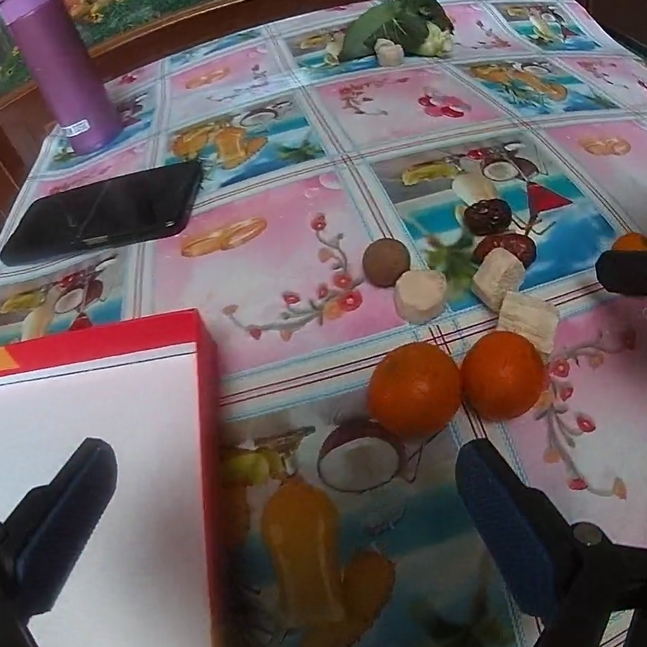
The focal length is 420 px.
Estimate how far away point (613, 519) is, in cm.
11.1
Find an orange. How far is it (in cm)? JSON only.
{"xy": [415, 392], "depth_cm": 13.7}
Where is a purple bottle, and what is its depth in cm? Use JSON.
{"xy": [58, 62], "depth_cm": 31.4}
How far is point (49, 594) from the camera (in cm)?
6.4
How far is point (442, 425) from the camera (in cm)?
14.1
